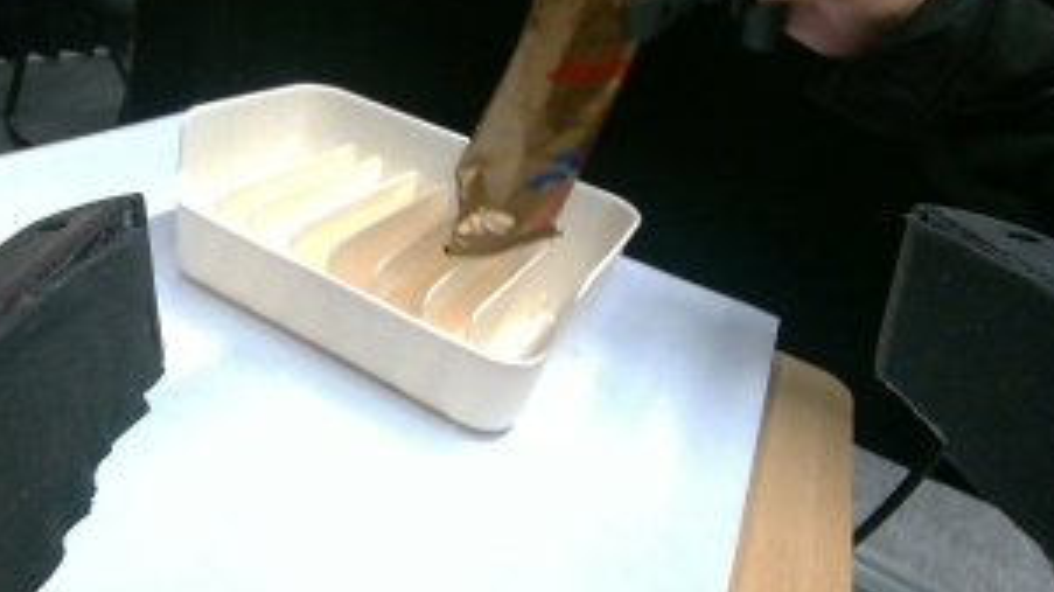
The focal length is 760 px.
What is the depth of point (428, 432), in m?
0.357
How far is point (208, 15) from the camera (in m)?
1.519
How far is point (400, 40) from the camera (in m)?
1.375
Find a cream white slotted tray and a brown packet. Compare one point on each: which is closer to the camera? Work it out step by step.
Cream white slotted tray: at (362, 180), depth ~ 46.8 cm
Brown packet: at (523, 159), depth ~ 37.2 cm
Compare the depths: 37.2 < 46.8
Closer: brown packet
